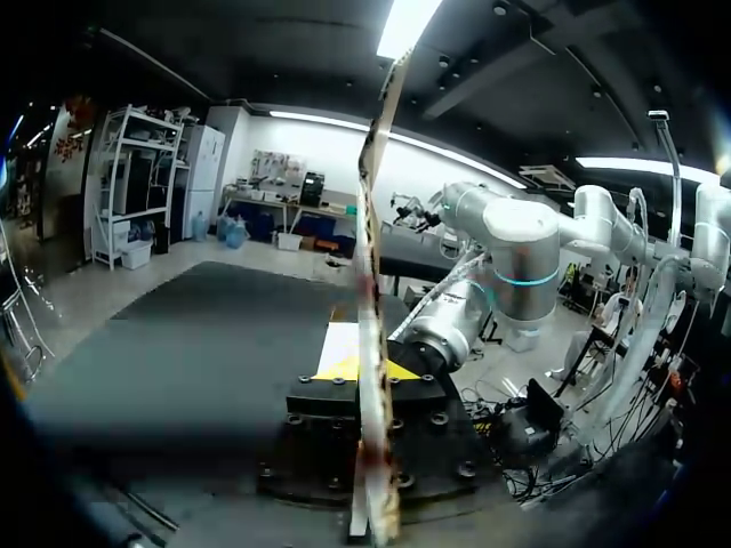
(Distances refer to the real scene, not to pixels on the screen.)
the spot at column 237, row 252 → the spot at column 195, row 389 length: 3.46 metres
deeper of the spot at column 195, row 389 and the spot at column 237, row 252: the spot at column 237, row 252
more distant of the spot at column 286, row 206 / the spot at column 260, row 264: the spot at column 286, row 206
